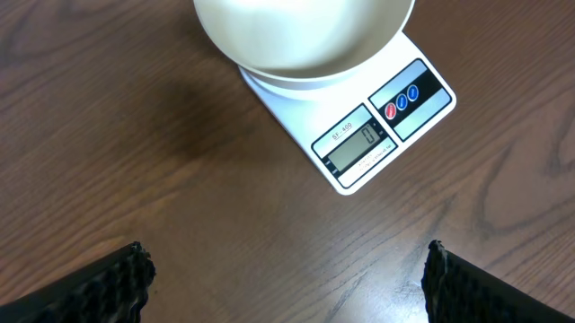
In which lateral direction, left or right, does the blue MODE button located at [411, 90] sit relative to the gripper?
Right
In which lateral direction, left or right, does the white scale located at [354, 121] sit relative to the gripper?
Right
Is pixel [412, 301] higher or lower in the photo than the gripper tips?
Lower
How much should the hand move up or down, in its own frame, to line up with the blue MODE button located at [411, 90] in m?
0.008 m up
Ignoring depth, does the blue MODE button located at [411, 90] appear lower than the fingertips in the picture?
No
